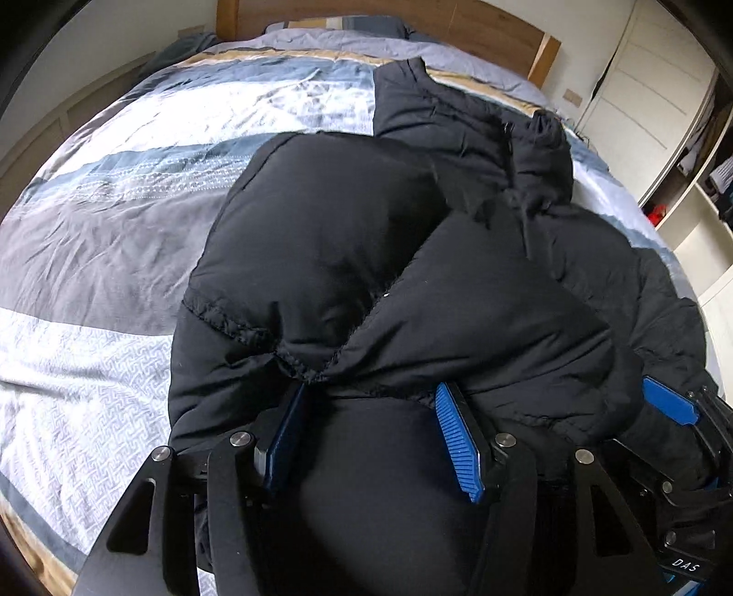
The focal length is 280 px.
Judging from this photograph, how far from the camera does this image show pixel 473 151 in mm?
238

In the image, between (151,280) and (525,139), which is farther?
(525,139)

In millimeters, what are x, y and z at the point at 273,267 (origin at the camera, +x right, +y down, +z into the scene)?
(-37, -17, 102)

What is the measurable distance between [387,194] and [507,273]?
2.44 inches

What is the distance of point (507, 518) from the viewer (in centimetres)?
4.7

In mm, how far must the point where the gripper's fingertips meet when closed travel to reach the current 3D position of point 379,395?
22

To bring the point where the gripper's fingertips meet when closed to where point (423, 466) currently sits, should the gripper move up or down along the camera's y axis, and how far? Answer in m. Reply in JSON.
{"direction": "down", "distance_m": 0.019}

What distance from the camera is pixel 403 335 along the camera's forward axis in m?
0.103

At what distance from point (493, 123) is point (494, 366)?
275mm

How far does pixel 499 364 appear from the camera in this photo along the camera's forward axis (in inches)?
4.11

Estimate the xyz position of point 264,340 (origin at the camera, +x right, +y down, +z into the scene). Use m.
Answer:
(-0.042, 0.011, 0.104)

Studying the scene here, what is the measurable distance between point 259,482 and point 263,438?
0.052 feet

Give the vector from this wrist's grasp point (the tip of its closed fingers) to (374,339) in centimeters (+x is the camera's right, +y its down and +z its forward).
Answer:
(0.1, -2.5, -2.8)

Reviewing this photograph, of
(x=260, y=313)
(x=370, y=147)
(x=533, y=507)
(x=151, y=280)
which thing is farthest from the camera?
(x=151, y=280)

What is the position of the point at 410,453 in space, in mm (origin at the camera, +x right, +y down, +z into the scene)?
(14, 51, 92)

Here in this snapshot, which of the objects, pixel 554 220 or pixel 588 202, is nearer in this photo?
pixel 554 220

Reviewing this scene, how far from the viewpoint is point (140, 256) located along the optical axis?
0.540 ft

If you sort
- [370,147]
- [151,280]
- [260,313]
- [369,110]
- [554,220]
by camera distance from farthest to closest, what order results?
[369,110], [554,220], [151,280], [370,147], [260,313]

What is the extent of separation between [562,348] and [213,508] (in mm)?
135

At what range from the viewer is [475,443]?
73 mm

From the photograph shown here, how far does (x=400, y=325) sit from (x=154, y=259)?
0.633 feet

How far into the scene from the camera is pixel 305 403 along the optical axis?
102 mm

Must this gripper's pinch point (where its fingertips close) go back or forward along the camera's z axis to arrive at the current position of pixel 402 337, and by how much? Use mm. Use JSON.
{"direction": "back", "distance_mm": 28}

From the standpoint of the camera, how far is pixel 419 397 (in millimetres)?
111

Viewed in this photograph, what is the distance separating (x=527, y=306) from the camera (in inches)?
4.17

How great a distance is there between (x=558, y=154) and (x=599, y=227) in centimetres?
10.3

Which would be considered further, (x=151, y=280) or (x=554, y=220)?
(x=554, y=220)
